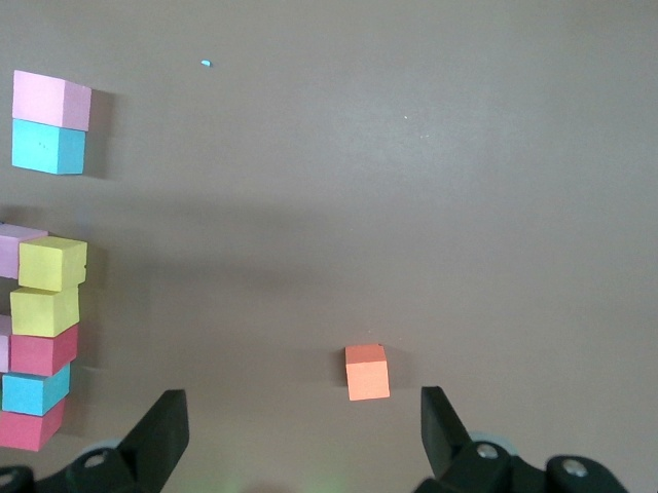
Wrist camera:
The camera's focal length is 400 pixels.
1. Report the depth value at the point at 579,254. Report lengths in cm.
It's roughly 60.5 cm from the lens.
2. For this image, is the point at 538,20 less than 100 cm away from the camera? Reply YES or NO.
YES.
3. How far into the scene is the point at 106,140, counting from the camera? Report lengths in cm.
Approximately 56.9 cm.
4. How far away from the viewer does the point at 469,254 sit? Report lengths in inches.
It's roughly 23.8 in from the lens.
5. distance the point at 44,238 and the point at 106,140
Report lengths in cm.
approx 16.7 cm
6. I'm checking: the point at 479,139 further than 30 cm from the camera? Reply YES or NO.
YES.
